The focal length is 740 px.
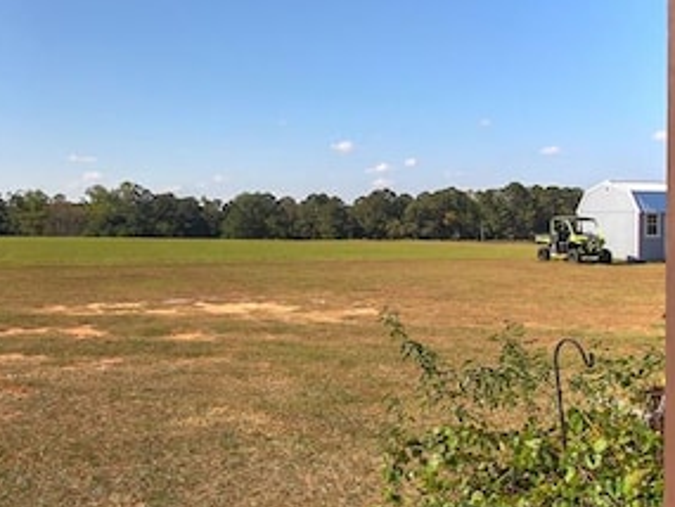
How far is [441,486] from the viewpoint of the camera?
2.85 m

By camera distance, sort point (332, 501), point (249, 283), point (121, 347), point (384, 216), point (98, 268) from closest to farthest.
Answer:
point (332, 501) → point (121, 347) → point (249, 283) → point (98, 268) → point (384, 216)

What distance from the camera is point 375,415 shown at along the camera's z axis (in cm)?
667

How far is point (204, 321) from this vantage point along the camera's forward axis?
1333 centimetres

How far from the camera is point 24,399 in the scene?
23.1 feet

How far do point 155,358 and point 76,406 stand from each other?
2694 millimetres

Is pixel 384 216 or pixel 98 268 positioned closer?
pixel 98 268

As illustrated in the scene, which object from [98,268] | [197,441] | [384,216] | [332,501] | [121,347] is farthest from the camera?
[384,216]

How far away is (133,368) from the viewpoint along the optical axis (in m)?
8.81

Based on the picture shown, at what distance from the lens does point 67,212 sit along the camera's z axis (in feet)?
129

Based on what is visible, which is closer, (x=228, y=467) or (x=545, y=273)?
(x=228, y=467)

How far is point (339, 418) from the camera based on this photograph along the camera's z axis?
6.62 m

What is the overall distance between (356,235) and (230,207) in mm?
7857

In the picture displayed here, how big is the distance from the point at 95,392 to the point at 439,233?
40.3 m

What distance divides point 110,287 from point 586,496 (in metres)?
18.7

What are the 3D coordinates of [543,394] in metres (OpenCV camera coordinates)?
(1.58, 1.12, 6.26)

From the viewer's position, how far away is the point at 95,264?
91.5 ft

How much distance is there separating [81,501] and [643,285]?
18674 mm

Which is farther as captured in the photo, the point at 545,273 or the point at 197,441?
the point at 545,273

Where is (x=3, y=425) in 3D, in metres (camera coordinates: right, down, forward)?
(-2.93, 1.51, 6.09)

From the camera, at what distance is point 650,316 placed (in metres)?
13.9

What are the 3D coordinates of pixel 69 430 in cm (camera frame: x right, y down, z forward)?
(-228, 150, 599)

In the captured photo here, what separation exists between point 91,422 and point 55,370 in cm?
263
